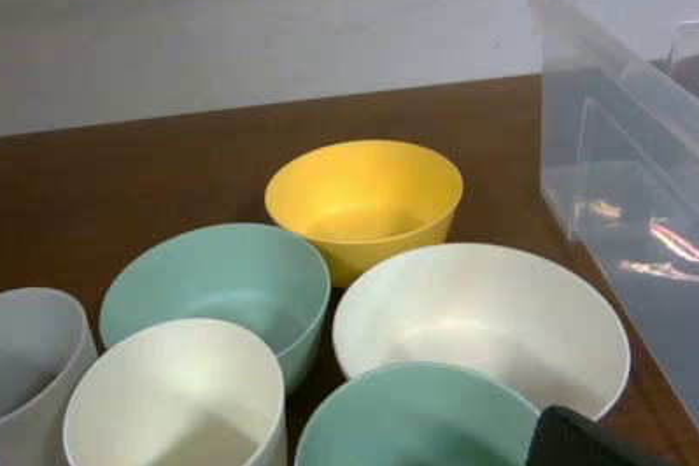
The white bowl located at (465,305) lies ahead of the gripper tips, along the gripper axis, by 18.0 centimeters.
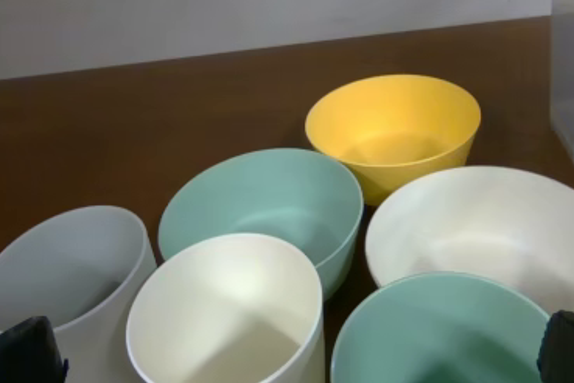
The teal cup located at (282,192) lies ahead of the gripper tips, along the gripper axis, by 23.1 centimeters.
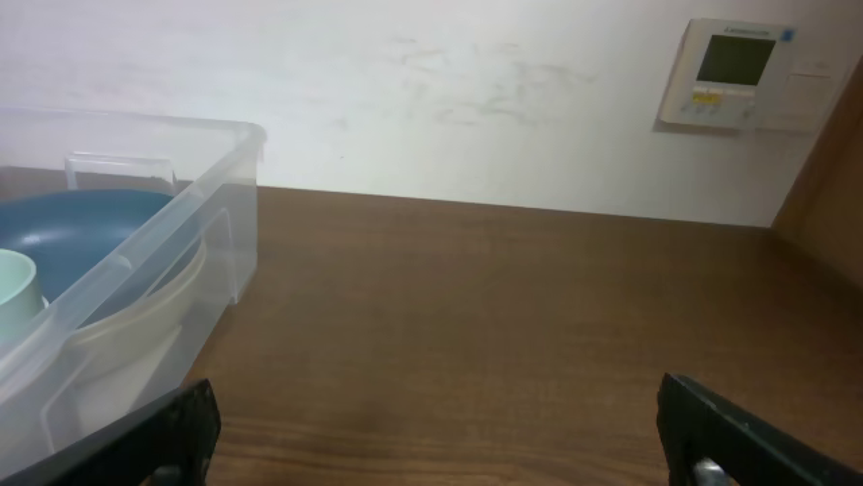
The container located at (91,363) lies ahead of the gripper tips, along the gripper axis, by 7.4 centimeters.
